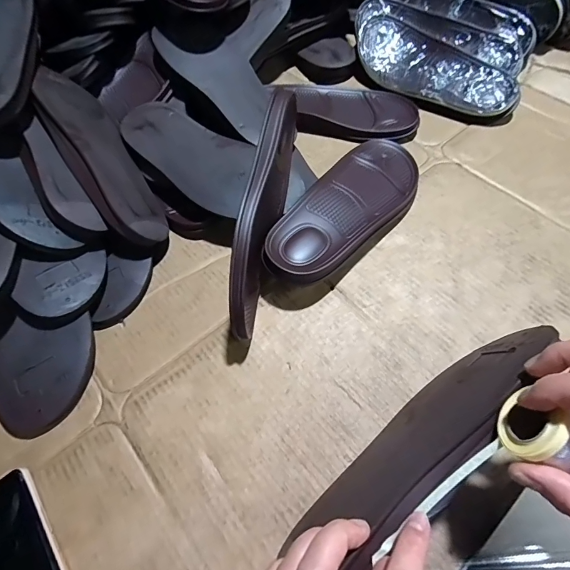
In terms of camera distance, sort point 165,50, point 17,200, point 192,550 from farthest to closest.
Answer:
point 165,50, point 17,200, point 192,550

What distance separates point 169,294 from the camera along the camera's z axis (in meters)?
0.408

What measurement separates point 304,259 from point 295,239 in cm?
2.4

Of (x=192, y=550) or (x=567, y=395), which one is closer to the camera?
(x=567, y=395)

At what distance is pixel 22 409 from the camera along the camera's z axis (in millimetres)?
336

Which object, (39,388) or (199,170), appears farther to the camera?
(199,170)

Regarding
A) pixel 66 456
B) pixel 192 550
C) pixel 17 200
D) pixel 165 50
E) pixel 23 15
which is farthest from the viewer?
pixel 165 50

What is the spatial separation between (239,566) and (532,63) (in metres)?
0.714

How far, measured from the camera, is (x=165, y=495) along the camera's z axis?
0.995 ft

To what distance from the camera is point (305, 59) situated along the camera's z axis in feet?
1.960

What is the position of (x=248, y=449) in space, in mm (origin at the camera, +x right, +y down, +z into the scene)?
(-31, 140, 318)

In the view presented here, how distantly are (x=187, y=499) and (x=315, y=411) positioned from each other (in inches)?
4.94

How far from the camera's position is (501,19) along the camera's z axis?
0.531 meters

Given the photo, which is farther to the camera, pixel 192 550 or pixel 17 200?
pixel 17 200

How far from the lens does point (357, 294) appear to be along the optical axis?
1.253 feet

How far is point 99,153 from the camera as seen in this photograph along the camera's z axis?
0.416 metres

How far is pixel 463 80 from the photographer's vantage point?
0.510 meters

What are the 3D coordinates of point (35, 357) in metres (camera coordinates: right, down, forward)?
(-0.235, 0.069, 0.351)

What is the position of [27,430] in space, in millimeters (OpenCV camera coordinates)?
(-231, 130, 334)

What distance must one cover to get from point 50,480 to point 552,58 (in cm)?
79.7

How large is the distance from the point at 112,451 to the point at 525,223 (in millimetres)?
479

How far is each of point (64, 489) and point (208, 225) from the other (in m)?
0.283

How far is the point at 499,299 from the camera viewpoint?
371mm
